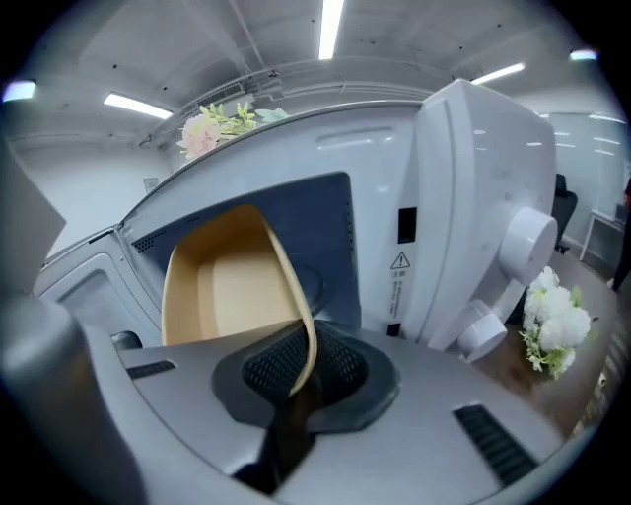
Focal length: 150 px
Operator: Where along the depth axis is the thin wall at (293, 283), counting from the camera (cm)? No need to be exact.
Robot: about 9 cm
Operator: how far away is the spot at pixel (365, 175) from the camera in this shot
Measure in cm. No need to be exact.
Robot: about 7 cm
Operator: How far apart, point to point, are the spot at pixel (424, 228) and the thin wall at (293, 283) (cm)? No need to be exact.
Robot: about 8 cm
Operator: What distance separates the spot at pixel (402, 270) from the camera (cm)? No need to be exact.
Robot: about 10 cm
